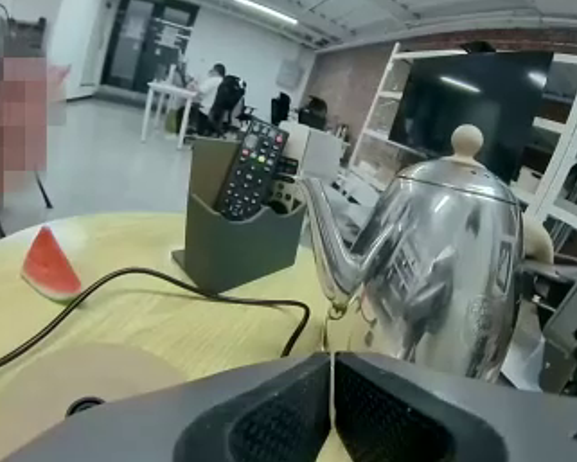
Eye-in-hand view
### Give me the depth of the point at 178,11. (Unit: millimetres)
Depth: 4416 millimetres.

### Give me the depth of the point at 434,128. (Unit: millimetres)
Depth: 1567 millimetres.

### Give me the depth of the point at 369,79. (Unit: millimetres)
Depth: 3822 millimetres.

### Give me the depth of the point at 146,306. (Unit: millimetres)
Depth: 269 millimetres.

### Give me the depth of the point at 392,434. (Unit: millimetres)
Depth: 72 millimetres.

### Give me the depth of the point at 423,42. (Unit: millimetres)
Depth: 2823 millimetres.

